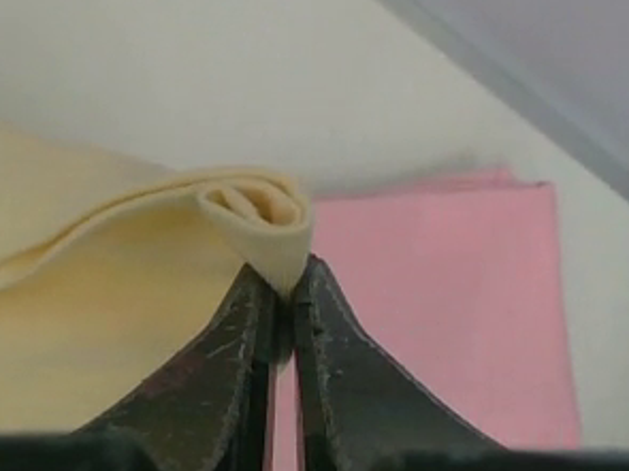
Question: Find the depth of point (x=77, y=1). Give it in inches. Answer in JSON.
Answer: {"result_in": 16.8}

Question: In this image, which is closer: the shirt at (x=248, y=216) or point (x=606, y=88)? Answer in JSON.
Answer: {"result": "shirt at (x=248, y=216)"}

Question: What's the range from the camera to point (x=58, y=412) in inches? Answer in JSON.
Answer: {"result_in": 11.7}

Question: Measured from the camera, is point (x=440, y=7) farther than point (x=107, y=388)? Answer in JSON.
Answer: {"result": true}

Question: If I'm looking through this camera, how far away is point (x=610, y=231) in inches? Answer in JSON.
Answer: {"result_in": 22.0}

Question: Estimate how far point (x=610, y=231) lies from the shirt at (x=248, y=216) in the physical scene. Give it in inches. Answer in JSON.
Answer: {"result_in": 18.3}

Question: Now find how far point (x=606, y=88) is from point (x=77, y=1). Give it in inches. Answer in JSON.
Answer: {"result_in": 12.6}

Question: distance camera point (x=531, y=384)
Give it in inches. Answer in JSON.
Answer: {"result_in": 18.4}

